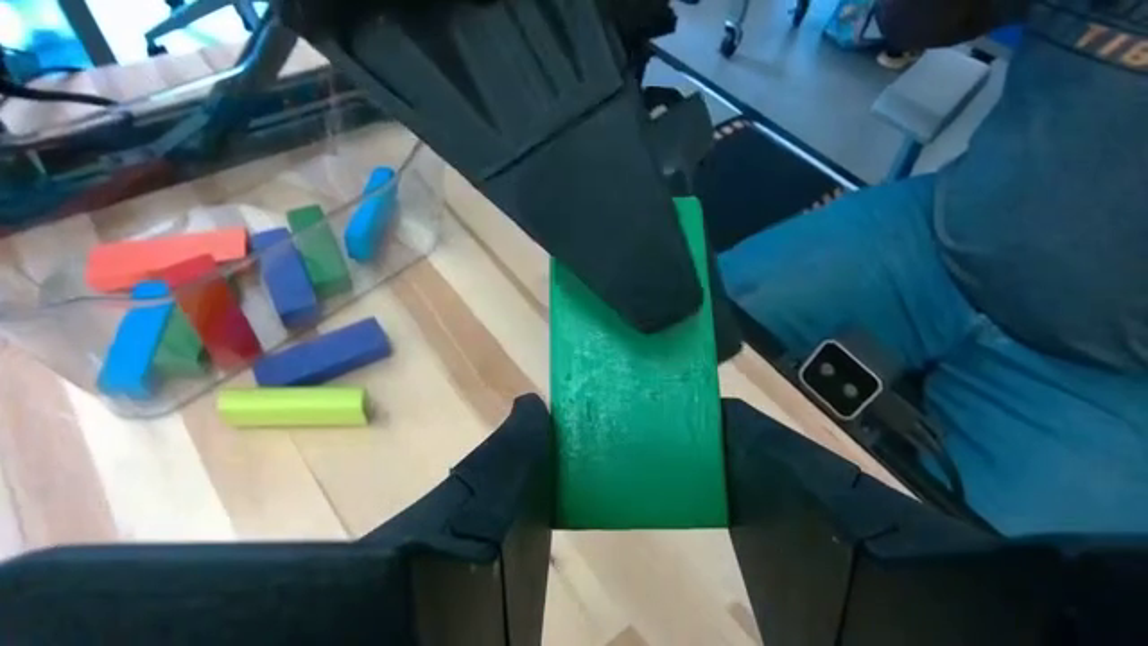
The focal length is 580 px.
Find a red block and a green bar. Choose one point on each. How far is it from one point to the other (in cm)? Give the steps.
Red block: pixel (205, 296), depth: about 30.6 cm
Green bar: pixel (309, 404), depth: about 31.8 cm
Gap in the image plane: about 7.7 cm
Depth gap = 31.8 - 30.6 = 1.2 cm
Distance = sqrt(gap in the image plane^2 + depth gap^2) = sqrt(7.7^2 + 1.2^2) = 7.8 cm
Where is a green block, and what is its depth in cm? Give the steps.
Position in the image: (635, 397)
Edges: (552, 369), (717, 362)
Size in the image = sqrt((717 - 552)^2 + (369 - 362)^2) = 165 px
True size: about 2.8 cm
Distance = focal length * true size / size in the image = 580 * 2.8 / 165 = 9.8 cm
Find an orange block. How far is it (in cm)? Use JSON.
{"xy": [126, 262], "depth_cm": 36.7}
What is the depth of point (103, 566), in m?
0.035
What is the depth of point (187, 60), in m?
0.513
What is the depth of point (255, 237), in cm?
39.2
